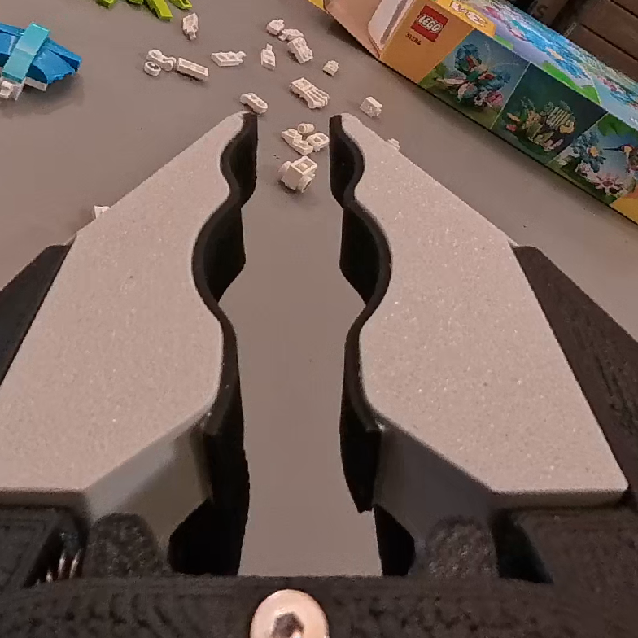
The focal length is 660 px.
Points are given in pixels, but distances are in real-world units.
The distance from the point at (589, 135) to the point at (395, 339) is 0.456 m.
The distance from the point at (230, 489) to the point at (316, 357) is 0.064 m.
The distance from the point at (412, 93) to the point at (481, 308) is 0.416 m.
